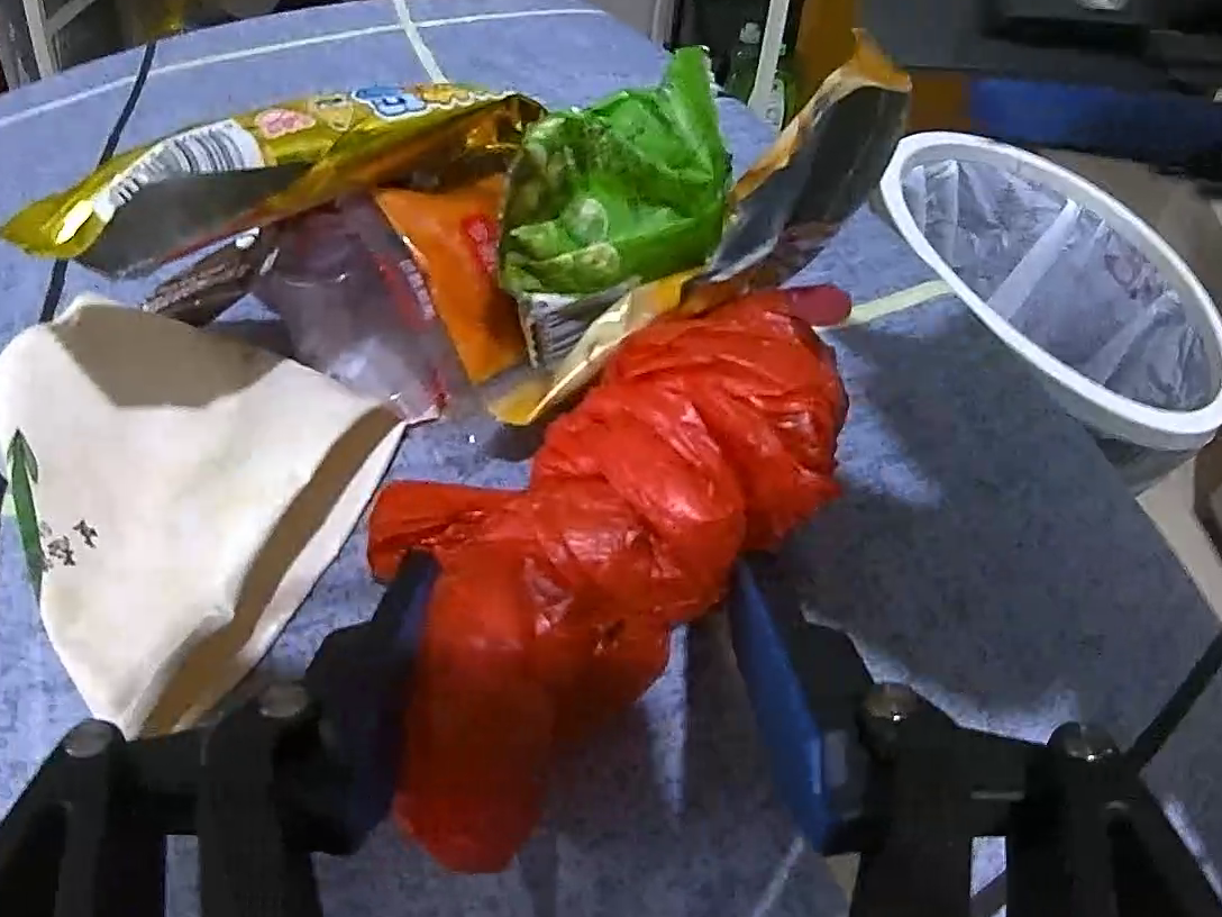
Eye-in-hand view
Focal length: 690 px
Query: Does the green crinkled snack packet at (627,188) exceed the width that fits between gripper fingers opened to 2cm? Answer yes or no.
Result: yes
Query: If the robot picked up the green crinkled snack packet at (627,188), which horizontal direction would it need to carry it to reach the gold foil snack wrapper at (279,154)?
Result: left
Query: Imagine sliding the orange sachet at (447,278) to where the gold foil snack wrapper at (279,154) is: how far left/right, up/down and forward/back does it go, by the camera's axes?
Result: 2.3cm to the left, 1.7cm up, 3.1cm back
